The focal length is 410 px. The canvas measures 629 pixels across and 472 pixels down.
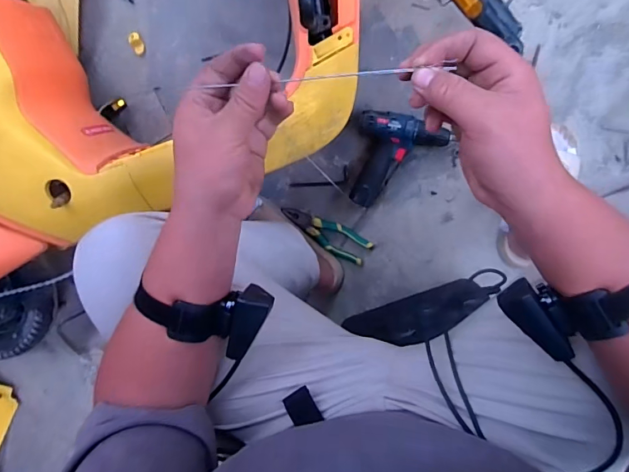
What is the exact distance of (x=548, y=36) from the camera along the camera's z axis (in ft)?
2.609

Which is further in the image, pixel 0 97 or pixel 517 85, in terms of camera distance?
pixel 0 97

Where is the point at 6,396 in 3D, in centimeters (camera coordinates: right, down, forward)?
(-79.4, 41.5, 110.1)

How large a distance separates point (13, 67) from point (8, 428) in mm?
953

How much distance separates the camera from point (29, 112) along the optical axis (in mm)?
687

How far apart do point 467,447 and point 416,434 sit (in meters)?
0.044

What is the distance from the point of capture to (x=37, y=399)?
1.117m

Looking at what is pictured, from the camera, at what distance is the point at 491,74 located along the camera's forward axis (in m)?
0.276

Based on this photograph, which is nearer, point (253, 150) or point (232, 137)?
point (232, 137)

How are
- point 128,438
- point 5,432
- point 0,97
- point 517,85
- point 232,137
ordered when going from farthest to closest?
1. point 5,432
2. point 0,97
3. point 128,438
4. point 232,137
5. point 517,85

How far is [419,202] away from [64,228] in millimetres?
679

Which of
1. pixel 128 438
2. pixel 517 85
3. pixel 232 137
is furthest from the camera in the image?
pixel 128 438

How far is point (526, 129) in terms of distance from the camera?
25.5 centimetres

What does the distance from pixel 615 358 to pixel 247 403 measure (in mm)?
352

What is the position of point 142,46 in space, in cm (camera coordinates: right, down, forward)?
(-38.6, -42.7, 94.6)

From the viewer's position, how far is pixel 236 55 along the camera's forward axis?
32.5 centimetres

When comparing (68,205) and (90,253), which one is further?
(68,205)

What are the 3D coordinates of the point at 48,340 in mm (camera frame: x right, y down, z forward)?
(-658, 259, 1051)

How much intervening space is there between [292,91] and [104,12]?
2.068ft

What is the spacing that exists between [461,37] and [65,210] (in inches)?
26.90

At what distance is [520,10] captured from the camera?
0.797 m

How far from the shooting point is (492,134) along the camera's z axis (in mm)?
256

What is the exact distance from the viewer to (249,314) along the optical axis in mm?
383
